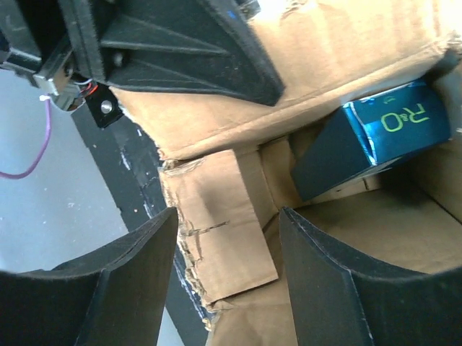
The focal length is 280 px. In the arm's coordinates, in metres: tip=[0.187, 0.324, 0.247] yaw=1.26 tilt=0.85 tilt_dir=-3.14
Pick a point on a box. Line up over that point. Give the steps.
Box: at (400, 39)
Spot straight below the gripper: (245, 203)
Gap right in the picture ≈ 0.075 m
Gap up in the picture ≈ 0.077 m
Picture right, in the arm's axes = (cos(yaw), sin(yaw)) = (cos(1.26), sin(1.26)) = (0.306, 0.952)
Picture up, in the arm's axes = (-sin(yaw), cos(yaw)) = (-0.952, 0.306)
Move = gap right × picture right + gap up × picture up = 0.075 × (0.306, 0.952) + 0.077 × (-0.952, 0.306) = (-0.050, 0.095) m
Goal = tip + move = (0.187, 0.324) + (-0.050, 0.095) = (0.137, 0.419) m
Distance to move = √((-0.050)² + 0.095²) = 0.107 m
Lined up to begin with (within 0.02 m)? 0.107 ≥ 0.02, so no
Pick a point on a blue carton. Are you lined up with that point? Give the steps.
Blue carton: at (376, 131)
Spot straight below the gripper: (245, 203)
Gap right in the picture ≈ 0.073 m
Gap up in the picture ≈ 0.043 m
Picture right, in the arm's axes = (cos(yaw), sin(yaw)) = (cos(1.26), sin(1.26)) = (0.306, 0.952)
Picture up, in the arm's axes = (-sin(yaw), cos(yaw)) = (-0.952, 0.306)
Move = gap right × picture right + gap up × picture up = 0.073 × (0.306, 0.952) + 0.043 × (-0.952, 0.306) = (-0.019, 0.083) m
Goal = tip + move = (0.187, 0.324) + (-0.019, 0.083) = (0.168, 0.407) m
Distance to move = √((-0.019)² + 0.083²) = 0.085 m
Lined up (within 0.02 m)? 0.085 ≥ 0.02, so no
